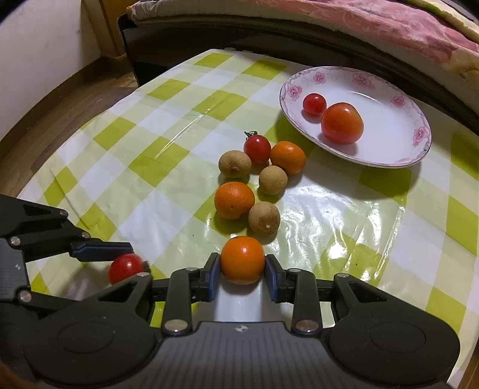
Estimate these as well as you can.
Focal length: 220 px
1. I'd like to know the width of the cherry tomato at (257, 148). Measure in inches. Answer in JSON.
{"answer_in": 1.0}
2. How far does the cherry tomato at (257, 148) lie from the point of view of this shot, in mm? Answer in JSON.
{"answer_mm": 194}
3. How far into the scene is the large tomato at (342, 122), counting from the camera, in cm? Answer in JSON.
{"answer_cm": 17.7}
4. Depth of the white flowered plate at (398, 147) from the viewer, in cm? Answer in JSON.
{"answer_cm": 18.9}
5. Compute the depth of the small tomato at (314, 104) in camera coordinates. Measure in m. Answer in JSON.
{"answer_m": 0.212}
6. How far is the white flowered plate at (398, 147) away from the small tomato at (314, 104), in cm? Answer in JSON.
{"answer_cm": 10.4}
